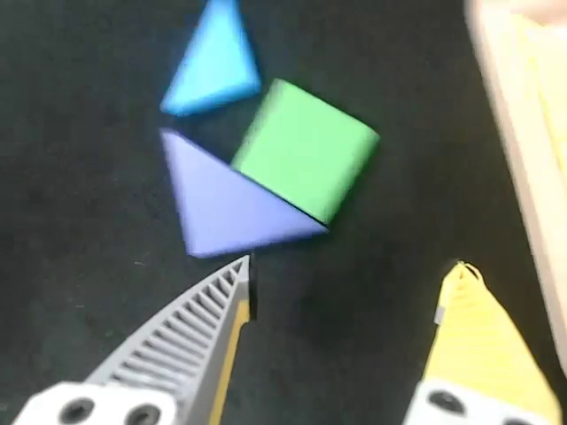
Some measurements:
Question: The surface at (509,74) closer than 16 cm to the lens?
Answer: yes

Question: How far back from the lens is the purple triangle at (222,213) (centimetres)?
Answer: Somewhere near 13.9 cm.

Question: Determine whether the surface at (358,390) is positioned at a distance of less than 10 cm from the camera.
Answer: no

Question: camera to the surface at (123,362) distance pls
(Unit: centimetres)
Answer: 8.5 cm or so.

